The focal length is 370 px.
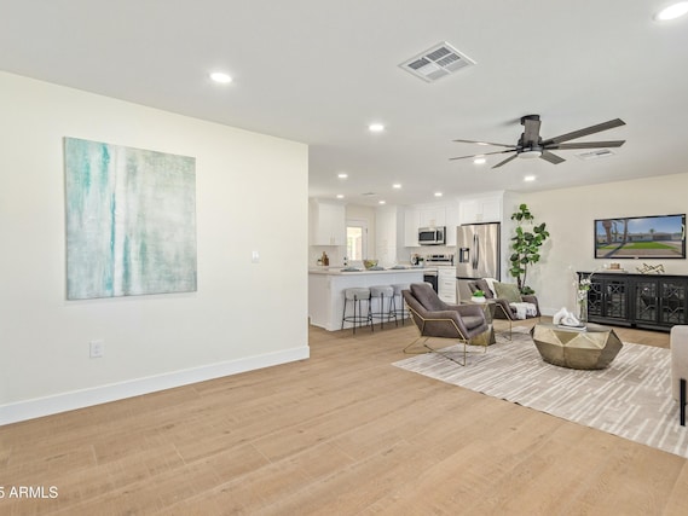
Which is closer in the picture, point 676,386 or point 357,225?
point 676,386

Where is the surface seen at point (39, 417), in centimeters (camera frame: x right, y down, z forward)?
(-234, 123, 291)

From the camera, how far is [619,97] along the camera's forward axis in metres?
2.99

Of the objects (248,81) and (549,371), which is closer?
(248,81)

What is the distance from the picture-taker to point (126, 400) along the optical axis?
3238 millimetres

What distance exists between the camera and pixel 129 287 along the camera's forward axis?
3307 millimetres

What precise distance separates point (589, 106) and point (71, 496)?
4650mm

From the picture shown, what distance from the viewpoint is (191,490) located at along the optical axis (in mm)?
2008

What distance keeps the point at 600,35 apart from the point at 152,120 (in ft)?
11.7

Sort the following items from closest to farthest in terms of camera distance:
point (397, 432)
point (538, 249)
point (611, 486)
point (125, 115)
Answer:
point (611, 486), point (397, 432), point (125, 115), point (538, 249)

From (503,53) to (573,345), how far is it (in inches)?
118

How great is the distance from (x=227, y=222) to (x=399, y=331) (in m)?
3.37

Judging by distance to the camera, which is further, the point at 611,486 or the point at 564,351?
the point at 564,351

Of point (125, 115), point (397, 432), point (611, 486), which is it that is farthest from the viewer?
point (125, 115)

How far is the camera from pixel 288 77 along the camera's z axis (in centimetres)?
281

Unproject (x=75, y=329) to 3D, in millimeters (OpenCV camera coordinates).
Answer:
(-2191, 584, 3084)

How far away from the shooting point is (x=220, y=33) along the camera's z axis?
227cm

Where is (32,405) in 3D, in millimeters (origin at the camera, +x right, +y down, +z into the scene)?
(-2380, 1129, 2895)

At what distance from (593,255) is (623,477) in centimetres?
575

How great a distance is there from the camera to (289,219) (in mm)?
4365

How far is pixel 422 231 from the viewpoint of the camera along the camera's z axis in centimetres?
951

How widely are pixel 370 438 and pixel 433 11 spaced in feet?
8.76

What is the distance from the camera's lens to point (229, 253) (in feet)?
12.8
